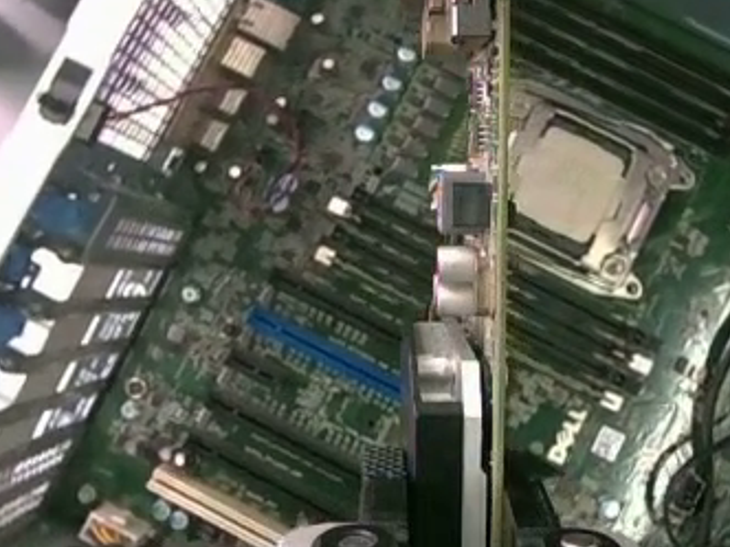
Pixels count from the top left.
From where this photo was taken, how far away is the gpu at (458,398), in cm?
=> 13.6cm
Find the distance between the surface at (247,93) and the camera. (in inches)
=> 15.3in
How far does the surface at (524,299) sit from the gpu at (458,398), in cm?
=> 25.8cm
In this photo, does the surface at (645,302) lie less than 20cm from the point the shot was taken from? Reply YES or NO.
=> NO
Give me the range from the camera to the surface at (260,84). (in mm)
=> 384mm
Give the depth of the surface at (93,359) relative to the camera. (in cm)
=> 36.3cm
